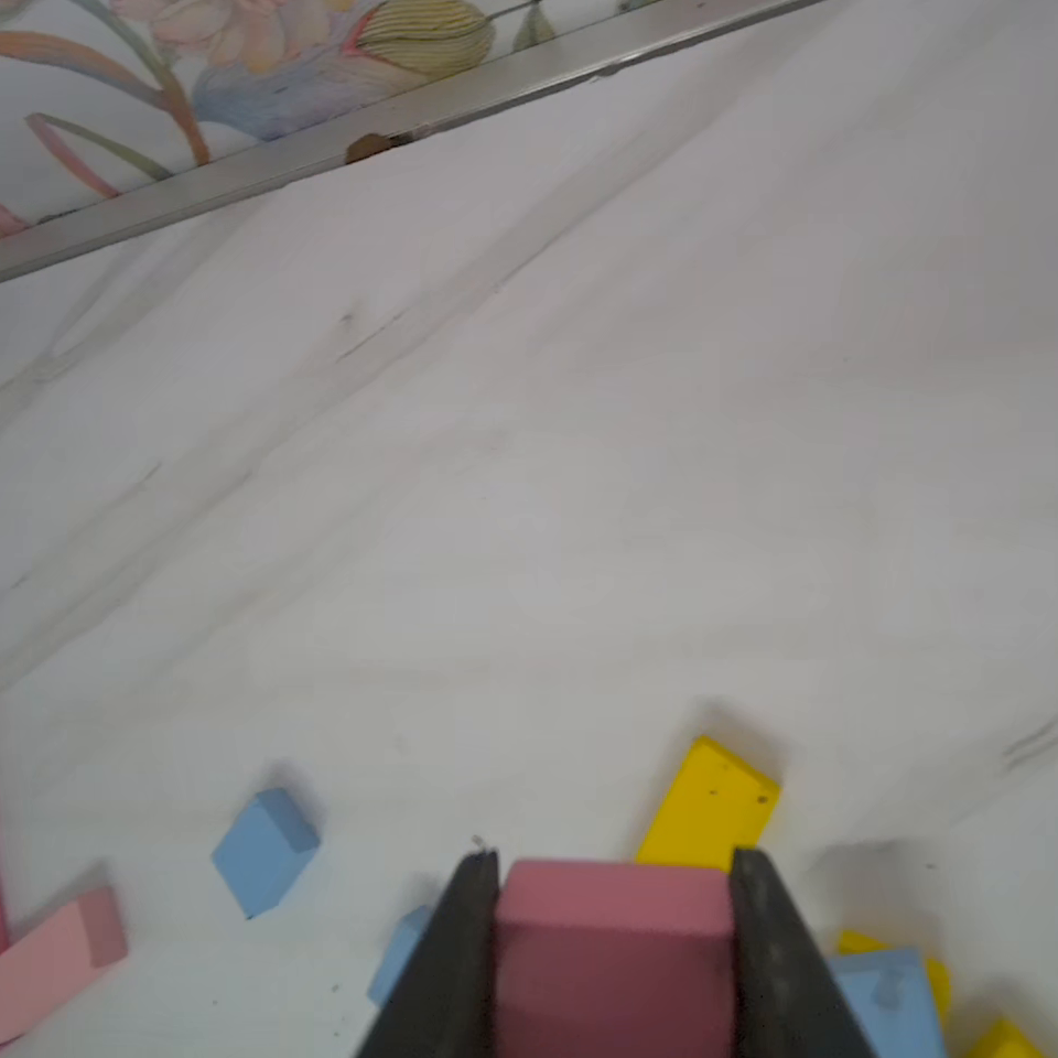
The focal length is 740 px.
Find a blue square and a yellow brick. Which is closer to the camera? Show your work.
Blue square: pixel (268, 846), depth ≈ 28.5 cm
Yellow brick: pixel (723, 796), depth ≈ 23.2 cm
Comparison: 23.2 < 28.5
Closer: yellow brick
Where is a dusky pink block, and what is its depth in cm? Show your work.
Position in the image: (613, 997)
Opposite edges: (494, 1015), (733, 1016)
Apparent size = √((733 - 494)² + (1016 - 1015)²) = 239 px
Physical size ≈ 2.5 cm
Distance = focal length × physical size / apparent size = 740 × 2.5 / 239 = 7.7 cm
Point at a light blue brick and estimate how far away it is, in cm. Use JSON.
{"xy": [885, 984], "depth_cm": 19.6}
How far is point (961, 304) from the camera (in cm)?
25.4
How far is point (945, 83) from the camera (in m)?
0.272
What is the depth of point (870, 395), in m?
0.258
